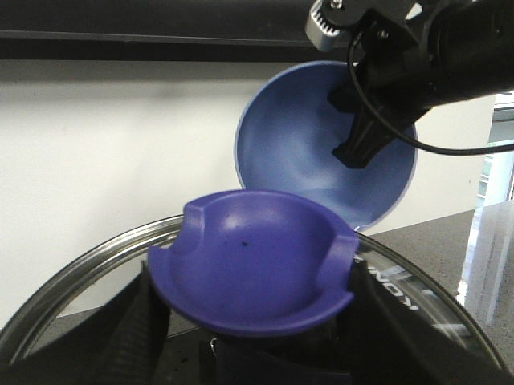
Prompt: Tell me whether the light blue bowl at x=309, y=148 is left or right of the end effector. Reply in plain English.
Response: With respect to the fingers, the light blue bowl at x=309, y=148 is located on the right.

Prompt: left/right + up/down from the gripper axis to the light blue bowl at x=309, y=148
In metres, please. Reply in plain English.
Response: The in-plane displacement from the gripper axis to the light blue bowl at x=309, y=148 amounts to 0.048 m to the right and 0.025 m down.

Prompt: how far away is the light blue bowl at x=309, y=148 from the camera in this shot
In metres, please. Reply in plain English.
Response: The distance from the camera to the light blue bowl at x=309, y=148 is 0.341 m.

